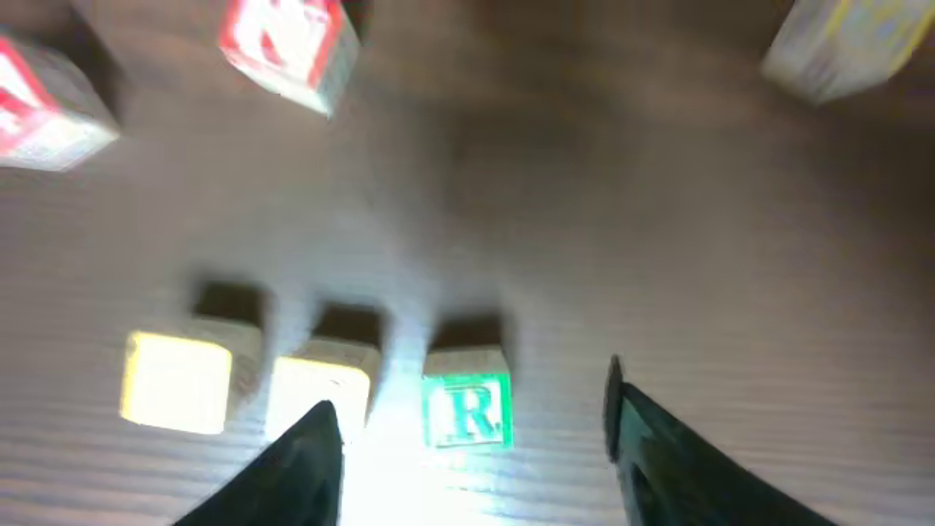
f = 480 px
[request] Tell me whether the jaws would still fall short of the green-lettered cube at (465, 374) once pushed 7.2 cm along their axis. Reply YES or NO.
[reply] NO.
[request] Tell me whether the jaws would still fall short of the red-faced cube at (56, 123) once pushed 20 cm along their axis. Reply YES or NO.
[reply] NO.
[request] Tell me whether the jaws would still fall short of the yellow-faced cube at (177, 377) once pushed 4 cm along their axis. Reply YES or NO.
[reply] YES.
[request] What is the lateral distance, with direction, from the gripper tips to the red-faced cube at (56, 123) in centimetres? No need to be exact. Digits only. Positive means right.
[reply] -13
[request] How far to the side of the end effector does the yellow-faced cube at (177, 377) lie in centimetres? No need to be exact. Digits only. Count right as positive.
[reply] -9
